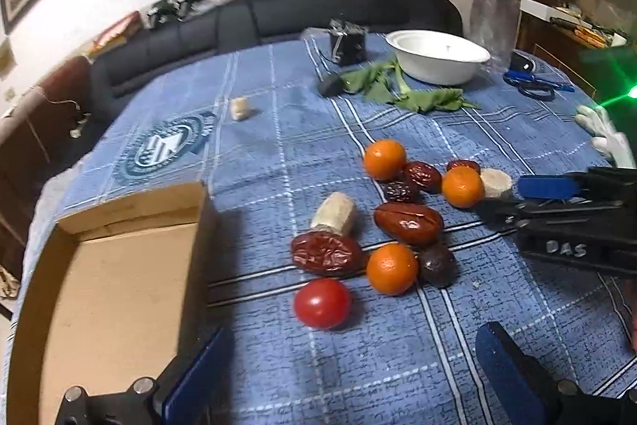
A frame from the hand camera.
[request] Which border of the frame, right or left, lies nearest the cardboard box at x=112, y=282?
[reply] Left
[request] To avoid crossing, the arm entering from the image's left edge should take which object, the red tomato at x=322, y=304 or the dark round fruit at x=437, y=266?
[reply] The red tomato
